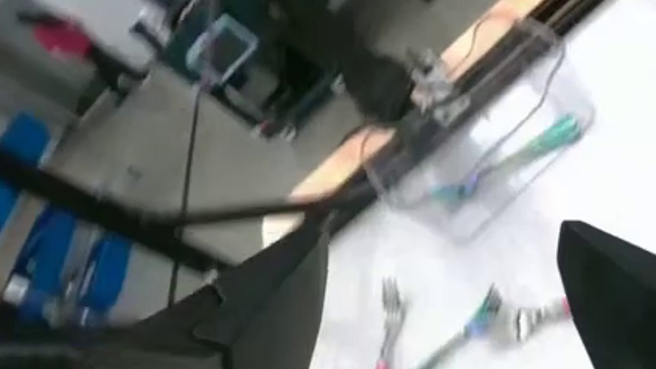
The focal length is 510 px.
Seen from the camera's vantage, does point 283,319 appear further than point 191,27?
No

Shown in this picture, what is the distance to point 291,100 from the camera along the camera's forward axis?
300.7 cm

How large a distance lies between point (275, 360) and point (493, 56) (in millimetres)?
698

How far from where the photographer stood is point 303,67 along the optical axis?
294.8cm

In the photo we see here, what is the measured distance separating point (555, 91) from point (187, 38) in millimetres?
2289

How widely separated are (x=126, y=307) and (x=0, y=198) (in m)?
1.15

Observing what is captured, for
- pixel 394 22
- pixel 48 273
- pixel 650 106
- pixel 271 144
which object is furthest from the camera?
pixel 48 273

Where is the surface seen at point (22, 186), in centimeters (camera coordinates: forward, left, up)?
(63.9, 35.5, 0.0)

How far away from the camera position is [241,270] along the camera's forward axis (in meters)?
0.08

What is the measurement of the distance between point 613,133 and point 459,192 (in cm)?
19.6

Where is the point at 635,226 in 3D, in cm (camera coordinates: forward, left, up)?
(44.2, -28.9, -4.0)

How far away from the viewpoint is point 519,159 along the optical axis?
582mm

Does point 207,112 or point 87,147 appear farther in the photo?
point 87,147

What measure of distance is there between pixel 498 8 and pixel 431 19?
1.95 m

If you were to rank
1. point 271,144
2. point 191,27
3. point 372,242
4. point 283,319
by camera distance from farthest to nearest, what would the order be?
point 271,144, point 191,27, point 372,242, point 283,319

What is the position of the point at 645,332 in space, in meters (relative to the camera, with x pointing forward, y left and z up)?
(0.071, -0.048, -0.022)

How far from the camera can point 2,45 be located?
179.06 inches

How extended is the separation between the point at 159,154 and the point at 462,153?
4104 mm

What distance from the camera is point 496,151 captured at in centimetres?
61.9

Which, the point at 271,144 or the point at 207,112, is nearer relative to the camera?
the point at 271,144

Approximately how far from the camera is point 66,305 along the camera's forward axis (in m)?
3.38

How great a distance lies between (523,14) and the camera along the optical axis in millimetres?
702

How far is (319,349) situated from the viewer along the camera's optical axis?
0.68m
